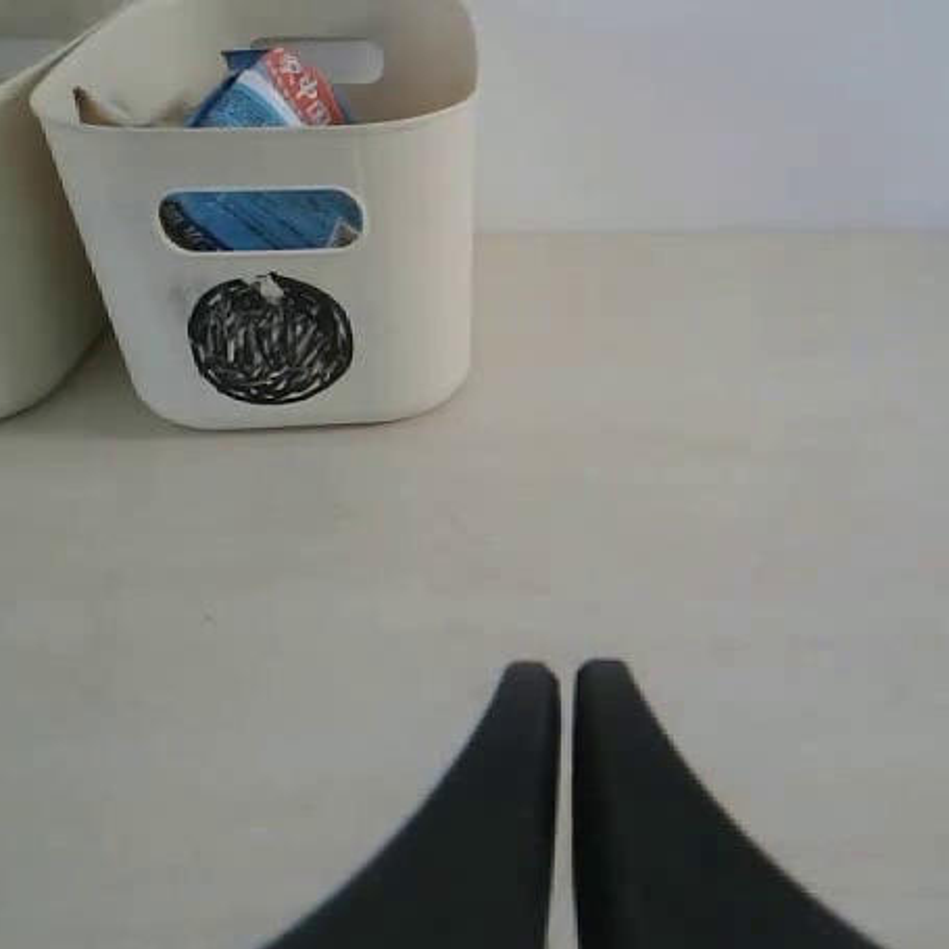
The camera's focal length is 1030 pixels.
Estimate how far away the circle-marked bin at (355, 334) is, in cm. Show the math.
Physical size ≈ 15.8 cm
Edge pixels: (76, 214), (472, 214)
Size in pixels = 472 - 76 = 396 px
Distance from the camera = focal length · physical size / size in pixels = 1030 · 15.8 / 396 = 41.1 cm
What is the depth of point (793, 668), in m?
0.358
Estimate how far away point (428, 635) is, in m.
0.369
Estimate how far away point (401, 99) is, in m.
0.592
